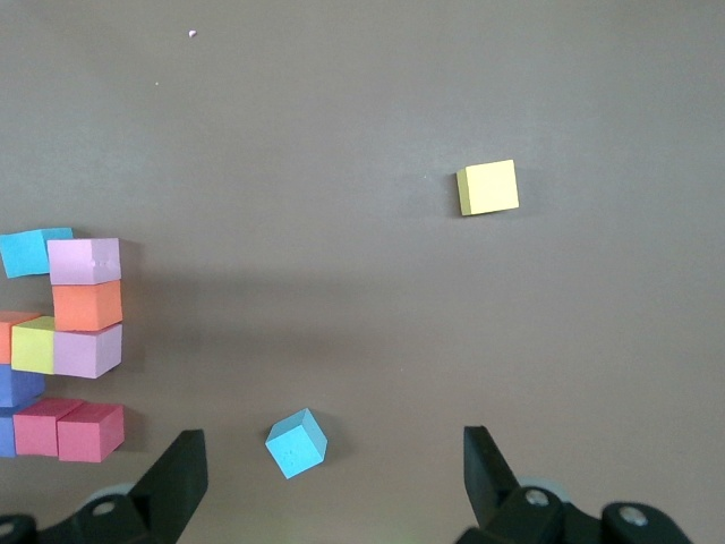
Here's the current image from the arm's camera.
- real distance the surface at (185, 103) to the surface at (154, 172): 0.105 m
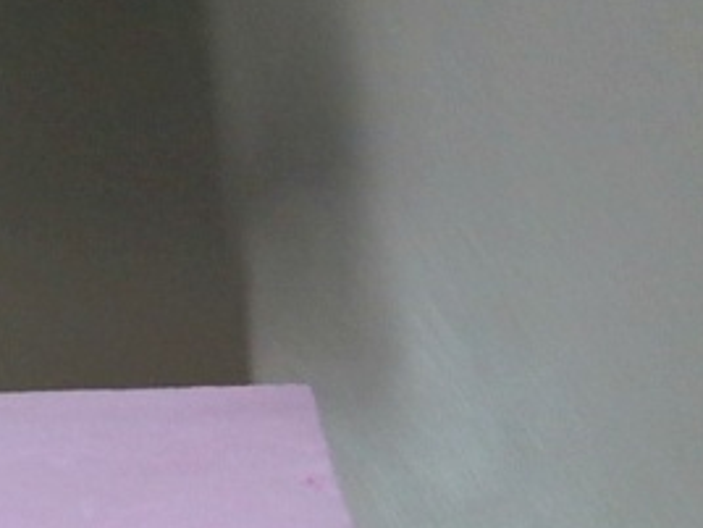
- real distance the surface at (376, 208) to the surface at (274, 345): 0.037 m
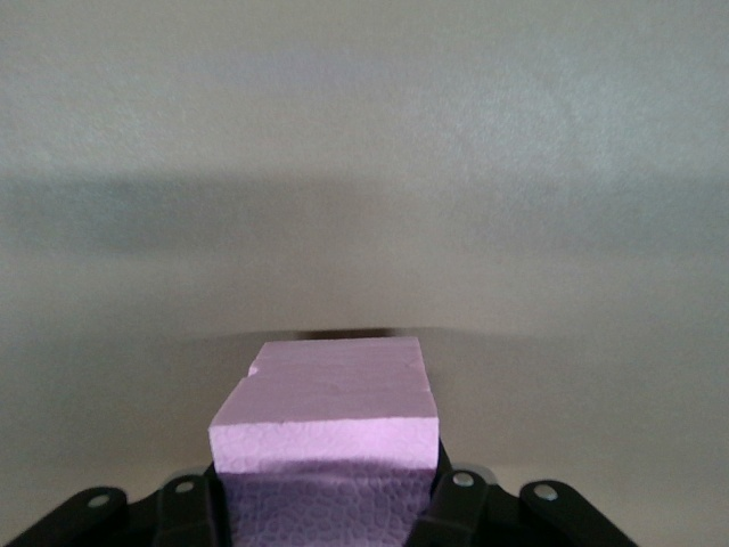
- real distance the surface at (447, 519) to the surface at (399, 78): 0.143 m
